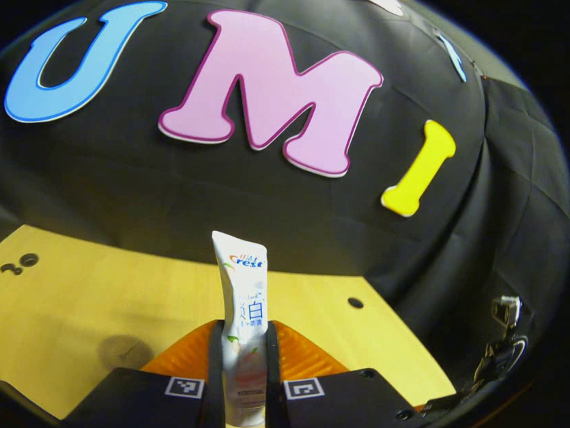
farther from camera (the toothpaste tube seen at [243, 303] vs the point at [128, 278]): point at [128, 278]
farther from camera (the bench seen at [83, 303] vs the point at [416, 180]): point at [416, 180]
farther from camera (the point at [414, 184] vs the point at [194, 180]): point at [414, 184]
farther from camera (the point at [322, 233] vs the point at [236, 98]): point at [322, 233]
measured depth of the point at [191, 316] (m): 0.330
